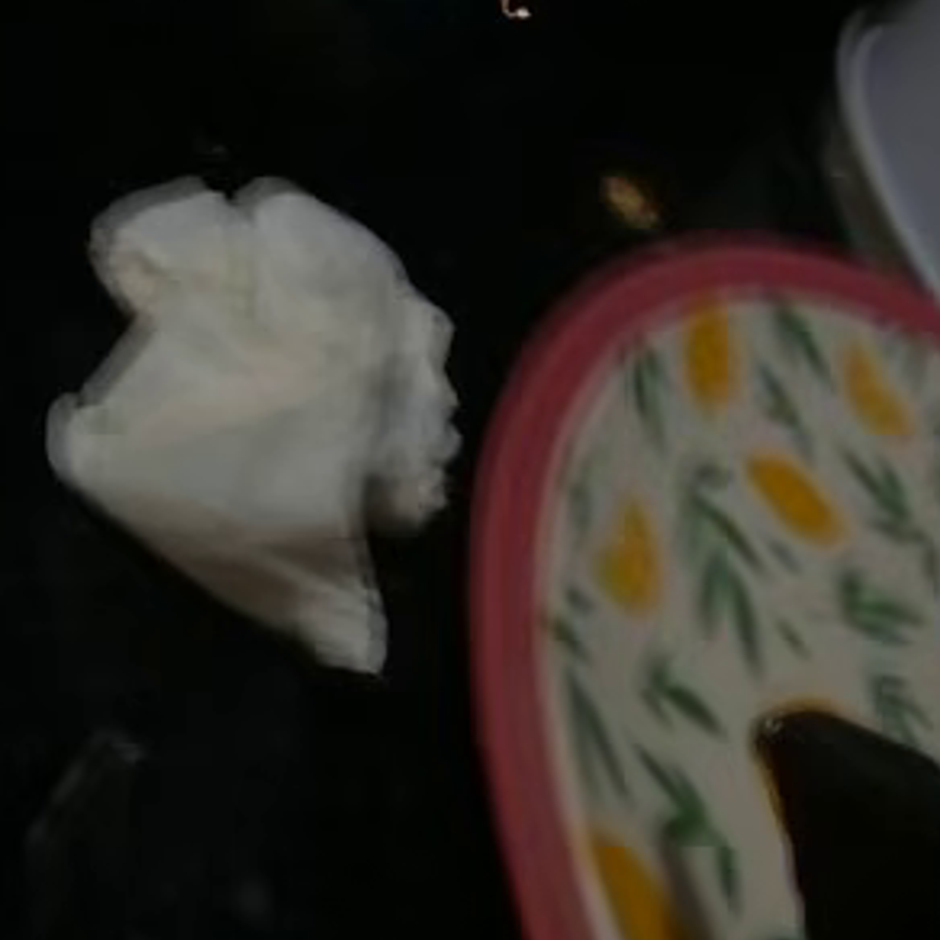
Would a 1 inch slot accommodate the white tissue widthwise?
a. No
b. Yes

a

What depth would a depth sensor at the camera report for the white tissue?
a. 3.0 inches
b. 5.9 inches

b

